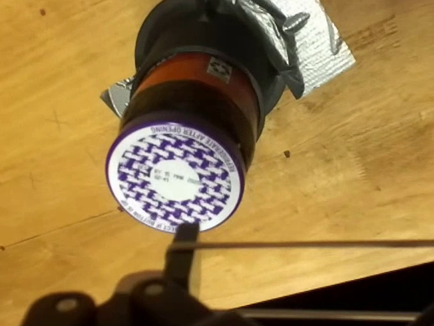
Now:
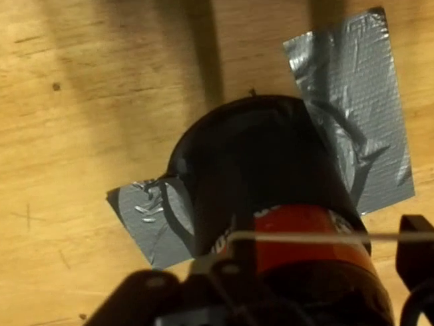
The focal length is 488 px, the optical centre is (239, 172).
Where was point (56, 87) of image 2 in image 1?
[42, 12]
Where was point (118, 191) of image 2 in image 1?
[108, 91]
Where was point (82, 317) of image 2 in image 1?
[121, 209]
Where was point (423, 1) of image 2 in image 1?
out of view
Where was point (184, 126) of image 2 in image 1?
[136, 27]
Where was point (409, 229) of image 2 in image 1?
on the gripper
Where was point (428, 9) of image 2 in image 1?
out of view
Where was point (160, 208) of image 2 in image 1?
hidden
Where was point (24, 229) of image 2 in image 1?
[57, 132]
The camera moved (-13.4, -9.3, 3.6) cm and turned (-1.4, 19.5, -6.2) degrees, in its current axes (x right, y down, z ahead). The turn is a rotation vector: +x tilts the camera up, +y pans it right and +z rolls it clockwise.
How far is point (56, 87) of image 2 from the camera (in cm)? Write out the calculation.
Match in image 1: (42, 12)
Lens distortion: small
With the camera's turn undone = (42, 12) rotated by (1.4, -19.5, 6.2) degrees = (-169, -76)
Shift in x = -169 - 56 = -225 px
Pixels from centre = -169 - 239 = -408 px
Depth = (focal length × move right - pixels from centre × move ahead) / shift = (488 × (-13.4) - (-408) × 3.6) / (-225) = (-6539.2 - (-1468.8)) / (-225) = -5070.4 / (-225) = 22.5 cm
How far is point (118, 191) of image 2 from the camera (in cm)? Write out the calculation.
Match in image 1: (108, 91)
Lens distortion: small
With the camera's turn undone = (108, 91) rotated by (1.4, -19.5, 6.2) degrees = (-85, 38)
Shift in x = -85 - 118 = -203 px
Pixels from centre = -85 - 239 = -324 px
Depth = (focal length × move right - pixels from centre × move ahead) / shift = (488 × (-13.4) - (-324) × 3.6) / (-203) = (-6539.2 - (-1166.4)) / (-203) = -5372.8 / (-203) = 26.5 cm
